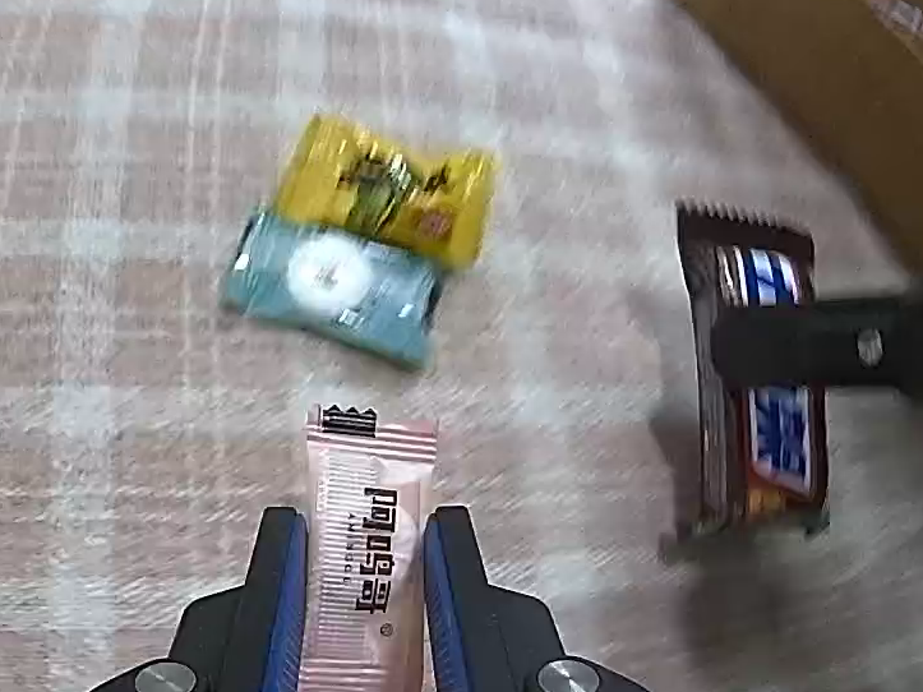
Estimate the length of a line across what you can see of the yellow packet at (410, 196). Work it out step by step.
True span ~ 4.7 cm
Edges: (286, 167), (486, 214)
Span in the image = sqrt((486 - 286)**2 + (214 - 167)**2) = 205 px
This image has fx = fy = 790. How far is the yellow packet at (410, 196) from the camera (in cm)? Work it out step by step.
Depth = focal length * true span / span in the image = 790 * 4.7 / 205 = 18.1 cm
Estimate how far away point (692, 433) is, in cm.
18.1
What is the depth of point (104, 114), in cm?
17.7
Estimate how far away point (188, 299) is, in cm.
16.3
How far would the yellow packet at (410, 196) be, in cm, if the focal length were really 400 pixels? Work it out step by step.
Depth = focal length * true span / span in the image = 400 * 4.7 / 205 = 9.2 cm
